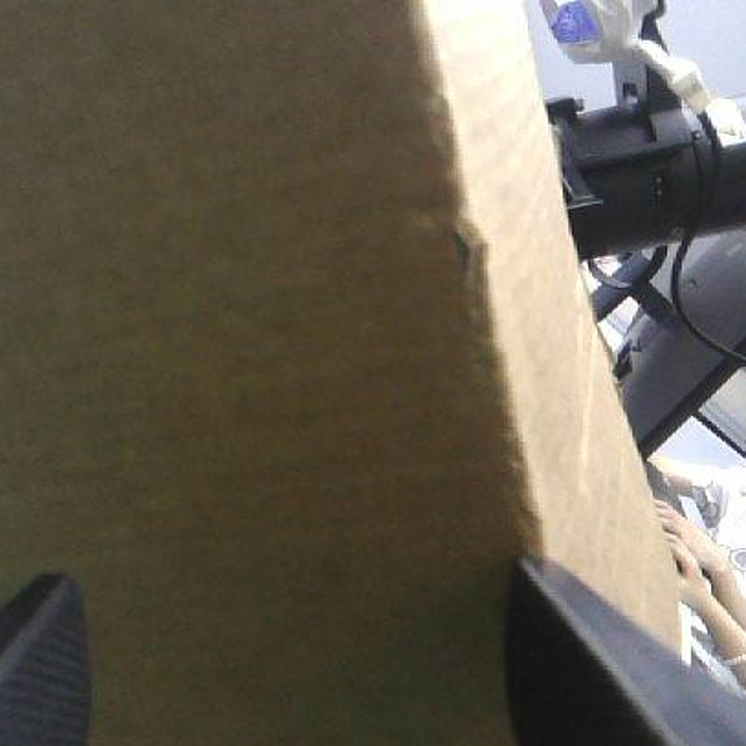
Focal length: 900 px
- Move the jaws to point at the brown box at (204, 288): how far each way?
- Left 12 mm / up 44 mm
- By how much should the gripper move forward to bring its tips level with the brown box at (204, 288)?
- 10 mm
